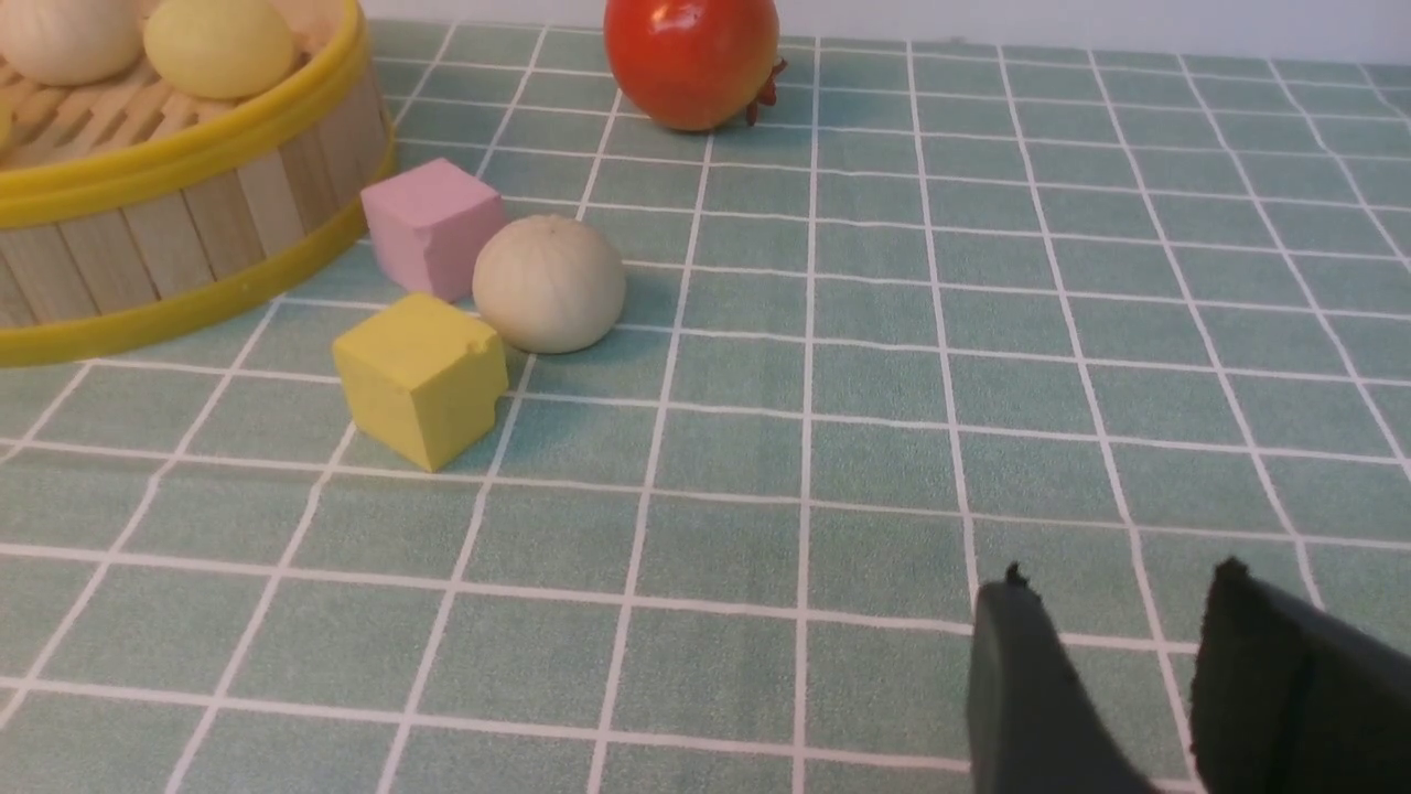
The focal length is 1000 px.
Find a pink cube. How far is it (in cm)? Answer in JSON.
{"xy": [433, 211], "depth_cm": 35.4}
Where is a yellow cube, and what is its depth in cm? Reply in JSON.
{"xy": [419, 356], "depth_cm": 29.6}
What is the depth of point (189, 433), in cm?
32.0
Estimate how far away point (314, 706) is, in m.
0.25
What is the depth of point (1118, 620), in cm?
27.9
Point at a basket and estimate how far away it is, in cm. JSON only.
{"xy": [179, 200], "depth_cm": 33.0}
